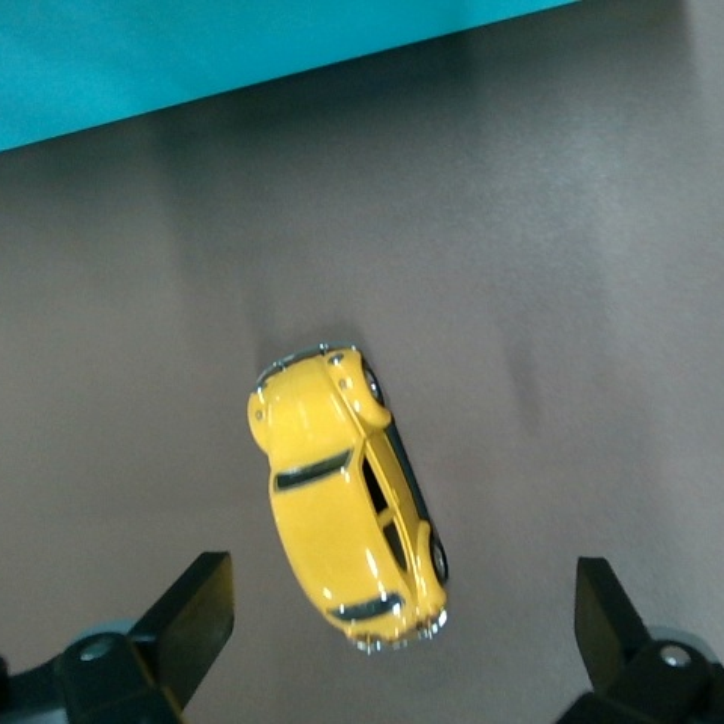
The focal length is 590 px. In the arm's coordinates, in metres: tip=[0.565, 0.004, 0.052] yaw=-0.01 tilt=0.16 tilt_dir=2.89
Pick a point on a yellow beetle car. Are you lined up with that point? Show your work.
Yellow beetle car: at (362, 543)
Spot straight below the gripper: (431, 538)
Error right in the image ≈ -0.019 m
Error up in the image ≈ 0.004 m
Image right, in the arm's axes = (cos(yaw), sin(yaw)) = (cos(-0.01), sin(-0.01)) = (1.000, -0.010)
Image up, in the arm's axes = (-sin(yaw), cos(yaw)) = (0.010, 1.000)
Move = error right × image right + error up × image up = -0.019 × (1.000, -0.010) + 0.004 × (0.010, 1.000) = (-0.019, 0.004) m
New position = tip + move = (0.565, 0.004) + (-0.019, 0.004) = (0.546, 0.008) m
Length of the move = √((-0.019)² + 0.004²) = 0.019 m
Lined up (within 0.02 m)? 0.019 < 0.02, so yes
